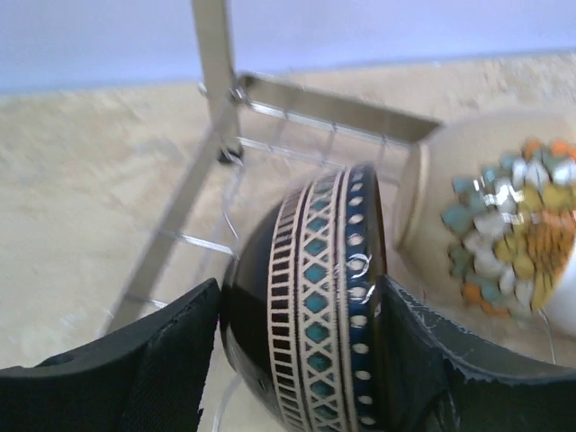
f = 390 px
| deeper object, the spot at <465, 269> vs the spot at <322, 356> | spot at <465, 269> |
| the spot at <346, 183> distance to camera (m) | 0.142 |
| farther item, the spot at <49, 285> vs the spot at <149, 364> | spot at <49, 285> |
| camera-to-spot at <518, 276> distance (m) | 0.154 |
| the spot at <174, 325> depth value (m) | 0.105 |
| direct distance the spot at <346, 183>–the spot at <518, 276> (m) | 0.085 |
